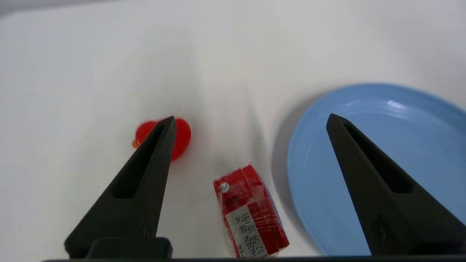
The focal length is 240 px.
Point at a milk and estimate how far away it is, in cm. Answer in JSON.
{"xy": [251, 213], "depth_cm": 12.6}
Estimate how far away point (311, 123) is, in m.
0.242
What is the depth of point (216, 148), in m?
0.245
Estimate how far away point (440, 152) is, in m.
0.236
